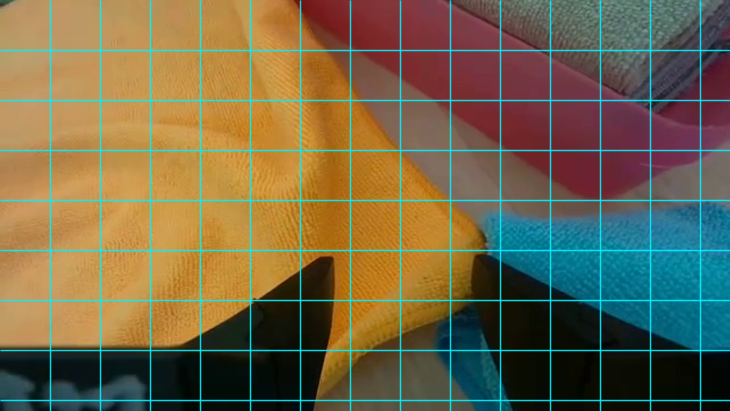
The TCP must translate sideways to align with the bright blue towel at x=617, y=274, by 6.3 centimeters to the right.
